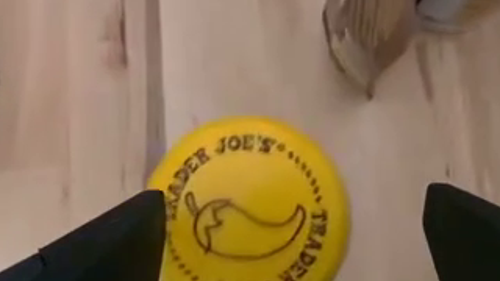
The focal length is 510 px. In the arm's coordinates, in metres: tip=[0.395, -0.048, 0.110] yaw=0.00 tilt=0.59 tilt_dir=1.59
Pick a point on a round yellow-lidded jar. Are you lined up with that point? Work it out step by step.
Round yellow-lidded jar: at (247, 217)
Where the gripper would land: (297, 216)
Error right in the picture ≈ -0.011 m
Error up in the picture ≈ -0.001 m
Picture right, in the arm's axes = (cos(yaw), sin(yaw)) = (cos(0.00), sin(0.00)) = (1.000, 0.000)
Picture up, in the arm's axes = (-sin(yaw), cos(yaw)) = (0.000, 1.000)
Move = error right × picture right + error up × picture up = -0.011 × (1.000, 0.000) + (-0.001) × (0.000, 1.000) = (-0.011, -0.001) m
Target = tip + move = (0.395, -0.048) + (-0.011, -0.001) = (0.384, -0.049) m
Length of the move = √((-0.011)² + (-0.001)²) = 0.011 m
Lined up (within 0.02 m)? 0.011 < 0.02, so yes
